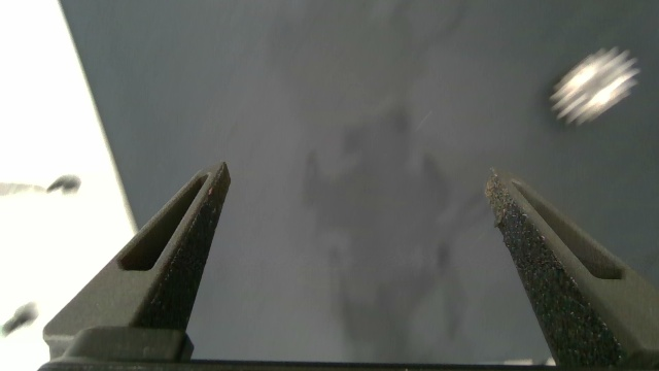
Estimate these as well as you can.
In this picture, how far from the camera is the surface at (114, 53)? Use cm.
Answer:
31.6 cm.
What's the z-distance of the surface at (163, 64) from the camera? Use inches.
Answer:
12.3 in.
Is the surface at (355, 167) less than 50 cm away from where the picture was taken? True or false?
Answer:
True.
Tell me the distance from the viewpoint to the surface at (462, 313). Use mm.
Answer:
325 mm.
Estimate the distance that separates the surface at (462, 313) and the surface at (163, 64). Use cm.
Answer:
37.4 cm.
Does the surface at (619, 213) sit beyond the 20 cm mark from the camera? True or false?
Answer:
True.
